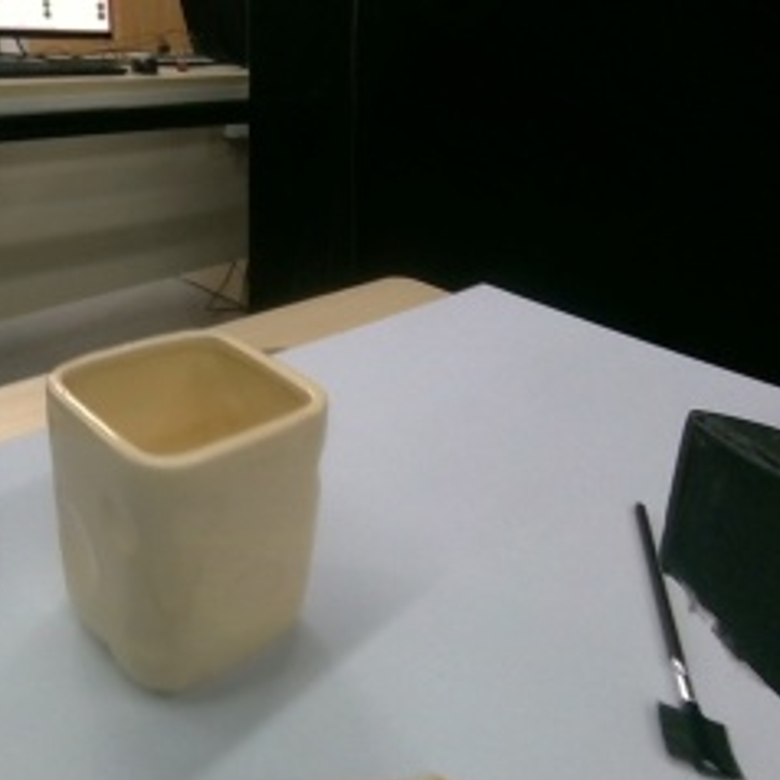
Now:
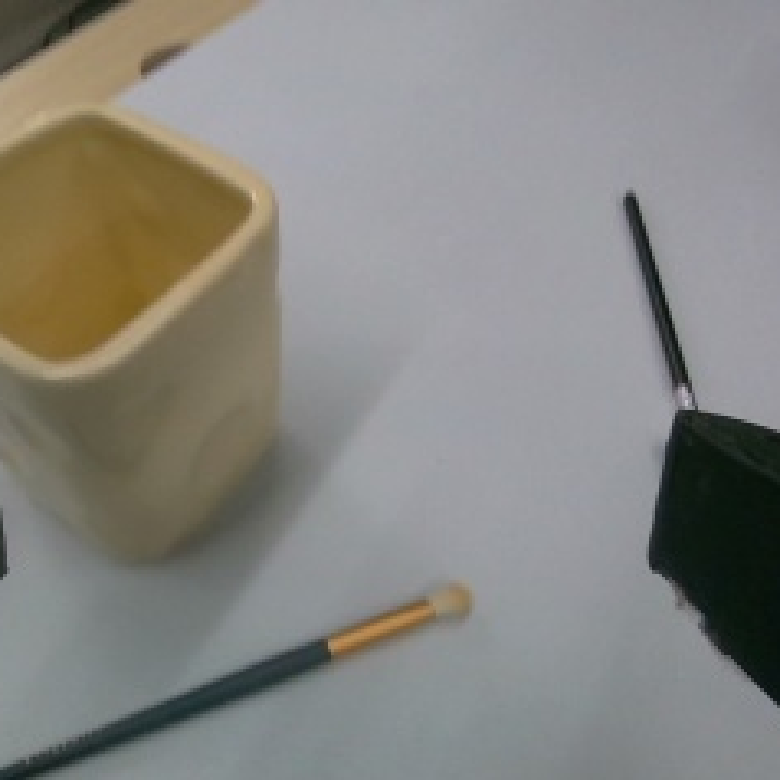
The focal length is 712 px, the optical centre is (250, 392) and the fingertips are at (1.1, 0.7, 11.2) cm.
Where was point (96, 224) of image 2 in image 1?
[195, 418]
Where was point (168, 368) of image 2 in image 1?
[227, 489]
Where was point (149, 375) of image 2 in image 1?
[212, 486]
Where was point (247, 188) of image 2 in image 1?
[308, 389]
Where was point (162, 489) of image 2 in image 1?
[199, 600]
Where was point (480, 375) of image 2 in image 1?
[488, 615]
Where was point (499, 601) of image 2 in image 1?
out of view
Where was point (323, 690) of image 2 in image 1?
out of view
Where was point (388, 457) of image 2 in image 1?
[394, 662]
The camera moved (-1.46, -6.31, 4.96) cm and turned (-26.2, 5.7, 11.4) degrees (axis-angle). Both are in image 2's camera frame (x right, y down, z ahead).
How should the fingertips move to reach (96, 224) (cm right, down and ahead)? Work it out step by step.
Match in image 1: (195, 418)
Lens distortion: small
Without the rotation = (195, 418) rotated by (26.2, -5.7, -11.4) degrees = (86, 93)
Parallax in y = 93 − 224 = -131 px
Pixels from centre = 93 − 392 = -299 px
Depth = (focal length × move down − pixels from centre × move ahead) / parallax = (712 × (-6.31) − (-299) × 4.96) / (-131) = (-4492.72 − (-1483.04)) / (-131) = -3009.68 / (-131) = 23.0 cm
Right of the camera = (x − centre x) × depth / focal length = (96 − 250) × 23.0 / 712 = -5.0 cm
Down from the camera = (y − centre y) × depth / focal length = (224 − 392) × 23.0 / 712 = -5.4 cm
From the fingertips = (right, down, depth) − fingertips = (-5.0, -5.4, 23.0) − (1.1, 0.7, 11.2) = (-6.1, -6.1, 11.8) cm
Between the fingers? no
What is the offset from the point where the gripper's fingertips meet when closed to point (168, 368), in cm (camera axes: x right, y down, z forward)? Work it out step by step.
Match in image 1: (227, 489)
Lens distortion: small
Without the rotation = (227, 489) rotated by (26.2, -5.7, -11.4) degrees = (139, 166)
Parallax in y = 166 − 368 = -202 px
Pixels from centre = 166 − 392 = -226 px
Depth = (focal length × move down − pixels from centre × move ahead) / parallax = (712 × (-6.31) − (-226) × 4.96) / (-202) = (-4492.72 − (-1120.96)) / (-202) = -3371.76 / (-202) = 16.7 cm
Right of the camera = (x − centre x) × depth / focal length = (168 − 250) × 16.7 / 712 = -1.9 cm
Down from the camera = (y − centre y) × depth / focal length = (368 − 392) × 16.7 / 712 = -0.6 cm
From the fingertips = (right, down, depth) − fingertips = (-1.9, -0.6, 16.7) − (1.1, 0.7, 11.2) = (-3.0, -1.3, 5.5) cm
Between the fingers? no
